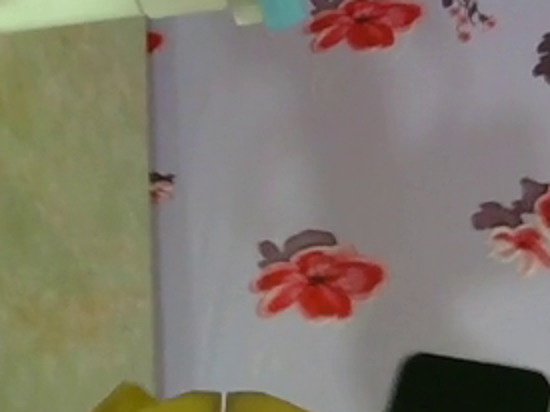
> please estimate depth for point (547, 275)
Relative to the camera, point (547, 275) sits at a depth of 694 millimetres.
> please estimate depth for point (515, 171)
Relative to the camera, point (515, 171) sits at a depth of 731 millimetres.
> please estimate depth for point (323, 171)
Relative to the camera, point (323, 171) sits at a depth of 764 millimetres.
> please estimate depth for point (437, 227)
Relative to the camera, point (437, 227) sits at a depth of 725 millimetres.
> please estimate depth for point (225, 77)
Relative to the camera, point (225, 77) sits at a depth of 821 millimetres.
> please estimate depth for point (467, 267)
Relative to the camera, point (467, 267) sits at a depth of 708 millimetres.
